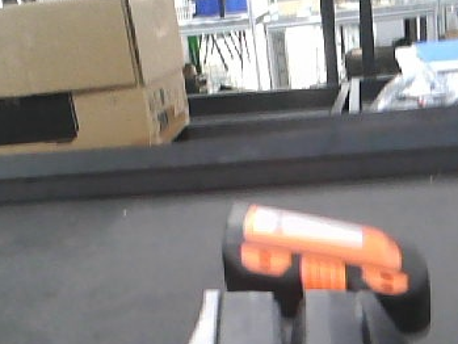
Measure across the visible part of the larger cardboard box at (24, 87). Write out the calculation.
Physical size: about 22.3 cm
Opposite edges: (18, 6), (29, 151)
Apparent size = sqrt((29 - 18)^2 + (151 - 6)^2) = 145 px
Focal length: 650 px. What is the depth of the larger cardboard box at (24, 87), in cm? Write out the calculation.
Distance = focal length * physical size / apparent size = 650 * 22.3 / 145 = 100.0 cm
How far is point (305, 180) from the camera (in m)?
0.951
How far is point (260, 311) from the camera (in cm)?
10.7
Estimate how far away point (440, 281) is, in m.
0.625
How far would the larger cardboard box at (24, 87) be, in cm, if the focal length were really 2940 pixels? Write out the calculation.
Distance = focal length * physical size / apparent size = 2940 * 22.3 / 145 = 452.2 cm
